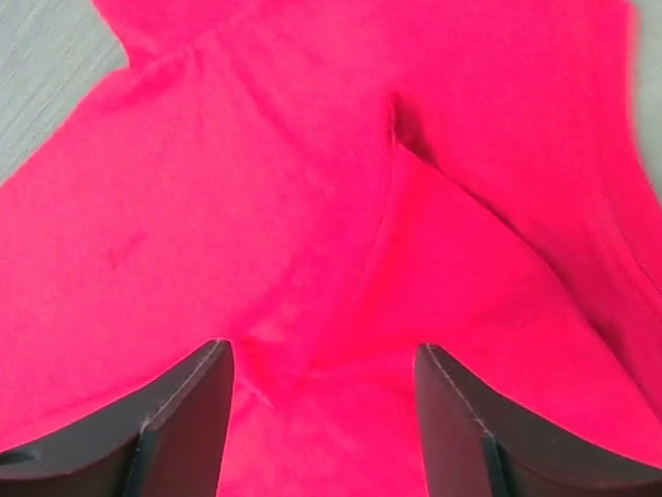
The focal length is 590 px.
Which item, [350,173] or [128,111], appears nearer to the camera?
[350,173]

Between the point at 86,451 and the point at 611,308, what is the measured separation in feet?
0.68

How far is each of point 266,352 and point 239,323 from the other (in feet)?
0.09

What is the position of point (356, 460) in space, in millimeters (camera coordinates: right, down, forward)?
(13, 107, 291)

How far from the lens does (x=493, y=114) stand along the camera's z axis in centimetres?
26.0

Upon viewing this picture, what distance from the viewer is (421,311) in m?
0.27

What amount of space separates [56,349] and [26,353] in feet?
0.15

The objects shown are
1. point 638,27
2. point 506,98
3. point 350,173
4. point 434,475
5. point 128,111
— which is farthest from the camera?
point 128,111

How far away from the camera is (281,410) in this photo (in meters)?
0.32

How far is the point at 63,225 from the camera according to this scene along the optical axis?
17.56 inches

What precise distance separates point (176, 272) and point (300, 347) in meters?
0.11

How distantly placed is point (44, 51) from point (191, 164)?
19.3cm

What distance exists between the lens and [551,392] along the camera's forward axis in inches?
9.39

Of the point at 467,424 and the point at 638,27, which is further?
the point at 638,27

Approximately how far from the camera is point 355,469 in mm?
292

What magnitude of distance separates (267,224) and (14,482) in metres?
0.29

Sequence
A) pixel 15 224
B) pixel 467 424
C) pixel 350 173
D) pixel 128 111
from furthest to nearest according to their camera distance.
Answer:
pixel 15 224 → pixel 128 111 → pixel 350 173 → pixel 467 424

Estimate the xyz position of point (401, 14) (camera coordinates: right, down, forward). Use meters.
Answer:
(0.033, -0.111, 0.286)

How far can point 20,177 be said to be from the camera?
0.48 meters

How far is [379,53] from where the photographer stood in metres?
0.29

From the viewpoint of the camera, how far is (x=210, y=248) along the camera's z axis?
1.169ft

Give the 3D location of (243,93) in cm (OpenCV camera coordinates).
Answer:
(-5.0, -8.8, 34.3)
